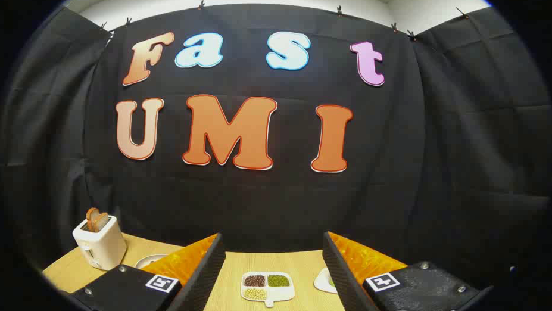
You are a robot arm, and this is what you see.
How far is the surface at (265,146) from me, looking through this camera, in cm?

73.2 cm

how far the surface at (273,177) from the surface at (192,38)
In cm, please.

82.3 cm

What depth would a depth sensor at the camera report for the surface at (332,109), in cm?

73.4 cm

Determine the distance from the surface at (332,109) to the surface at (144,33). In cm, please.

110.8 cm

